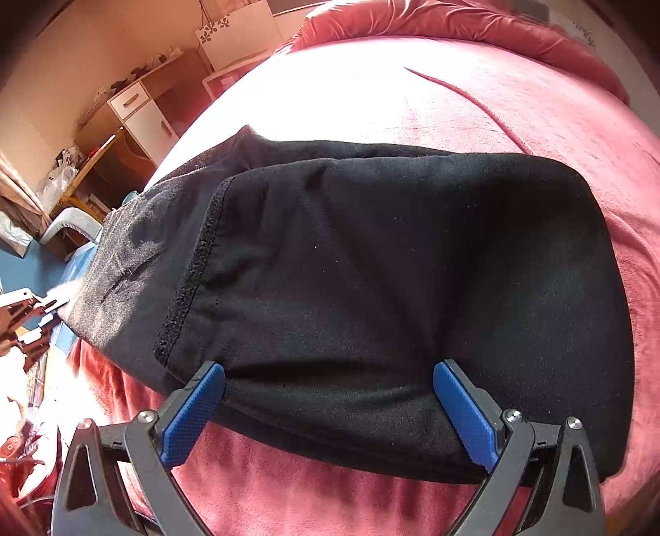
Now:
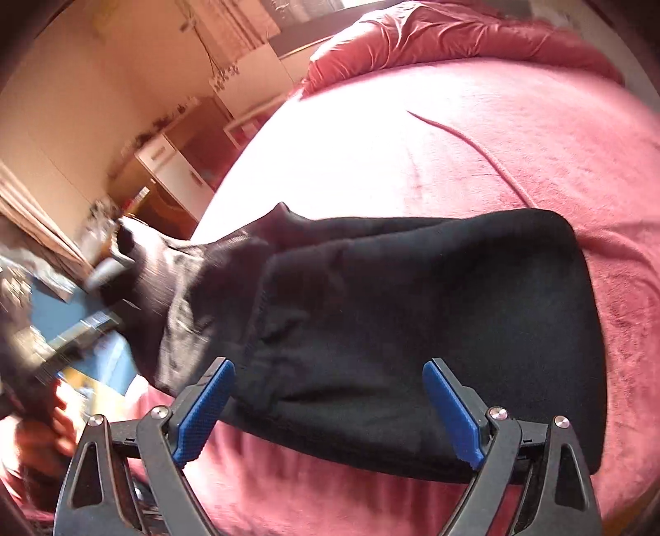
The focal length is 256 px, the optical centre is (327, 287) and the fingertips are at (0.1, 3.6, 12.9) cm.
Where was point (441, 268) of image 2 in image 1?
[457, 206]
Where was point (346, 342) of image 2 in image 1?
[323, 297]
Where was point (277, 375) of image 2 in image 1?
[222, 336]
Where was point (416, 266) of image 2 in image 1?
[424, 200]
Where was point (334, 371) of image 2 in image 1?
[307, 337]
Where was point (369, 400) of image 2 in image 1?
[353, 380]
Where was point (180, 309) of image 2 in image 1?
[118, 247]
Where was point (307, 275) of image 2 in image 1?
[271, 198]
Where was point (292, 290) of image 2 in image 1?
[249, 217]
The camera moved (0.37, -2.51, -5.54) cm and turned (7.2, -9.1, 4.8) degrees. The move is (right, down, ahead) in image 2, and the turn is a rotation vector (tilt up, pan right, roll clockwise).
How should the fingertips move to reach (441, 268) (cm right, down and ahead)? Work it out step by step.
In image 1: (457, 206)
Lens distortion: too large to triangulate
Estimated depth ~ 15.3 cm
Right of the camera ~ 7.4 cm
Down from the camera ~ -1.2 cm
From the fingertips = (right, down, depth) - fingertips = (7.4, -1.2, 15.3) - (0.1, 3.6, 12.9) = (7.3, -4.8, 2.4) cm
If I closed now, would that point be between the fingertips? no
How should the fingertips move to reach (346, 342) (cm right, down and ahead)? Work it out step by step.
In image 1: (323, 297)
Lens distortion: small
With the camera's turn undone = (323, 297) rotated by (-7.2, 9.1, -4.8) degrees = (366, 328)
Shift in x = 366 - 346 = 20 px
Pixels from centre = 366 - 327 = 39 px
Depth = (focal length * move right - pixels from centre * move ahead) / shift = (256 * 0.37 - 39 * (-5.54)) / 20 = (94.72 - (-216.06)) / 20 = 310.78 / 20 = 15.5 cm
Right of the camera = (x - centre x) * depth / focal length = (346 - 327) * 15.5 / 256 = 1.2 cm
Down from the camera = (y - centre y) * depth / focal length = (342 - 287) * 15.5 / 256 = 3.3 cm
From the fingertips = (right, down, depth) - fingertips = (1.2, 3.3, 15.5) - (0.1, 3.6, 12.9) = (1.1, -0.3, 2.6) cm
If I closed now, would that point be between the fingertips? no
